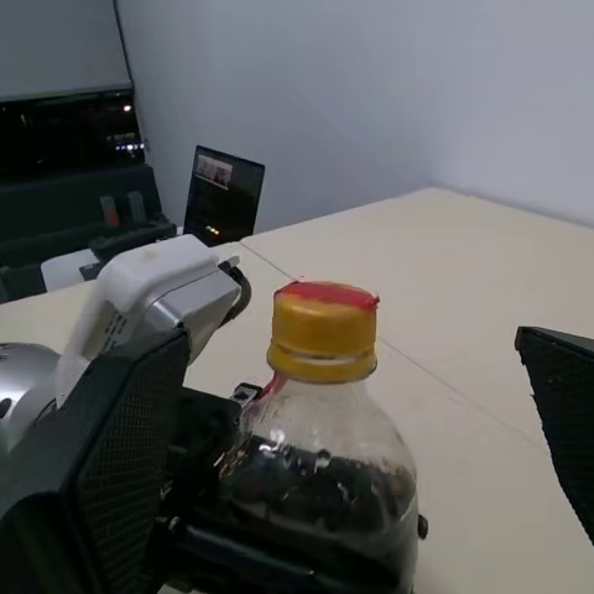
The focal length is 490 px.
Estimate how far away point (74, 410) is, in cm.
6.5
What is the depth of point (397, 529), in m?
0.135
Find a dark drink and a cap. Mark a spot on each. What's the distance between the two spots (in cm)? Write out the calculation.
Dark drink: at (331, 485), depth ~ 12.9 cm
Cap: at (323, 329), depth ~ 11.9 cm
Offset in the image plane ~ 4.2 cm
Depth offset = 12.9 - 11.9 = 1.0 cm
Total distance = sqrt(offset in the image plane**2 + depth offset**2) = sqrt(4.2**2 + 1.0**2) = 4.3 cm
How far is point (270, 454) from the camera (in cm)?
13.2
